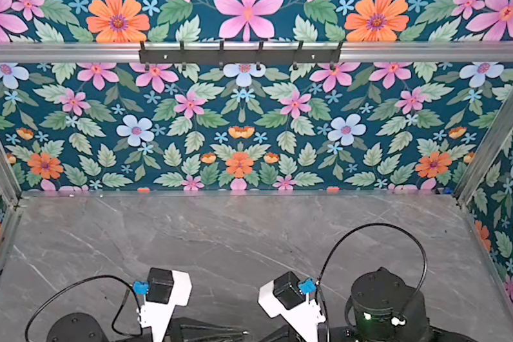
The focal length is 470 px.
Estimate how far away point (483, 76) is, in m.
1.02
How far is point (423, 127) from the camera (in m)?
1.12
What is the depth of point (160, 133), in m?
1.13
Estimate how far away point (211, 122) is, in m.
1.11
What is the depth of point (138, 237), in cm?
114.7
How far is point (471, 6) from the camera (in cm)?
89.7
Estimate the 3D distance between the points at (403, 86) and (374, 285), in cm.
69.6
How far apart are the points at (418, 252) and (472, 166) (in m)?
0.28
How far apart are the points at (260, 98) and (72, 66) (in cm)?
41.0
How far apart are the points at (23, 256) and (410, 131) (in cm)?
96.2
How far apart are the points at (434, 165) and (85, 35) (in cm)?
88.7
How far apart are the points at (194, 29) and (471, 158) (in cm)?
76.2
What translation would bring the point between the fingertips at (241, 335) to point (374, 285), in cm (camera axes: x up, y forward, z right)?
7.0, -7.5, 13.9
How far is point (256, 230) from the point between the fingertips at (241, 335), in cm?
58.9
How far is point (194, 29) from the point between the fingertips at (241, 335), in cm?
63.9
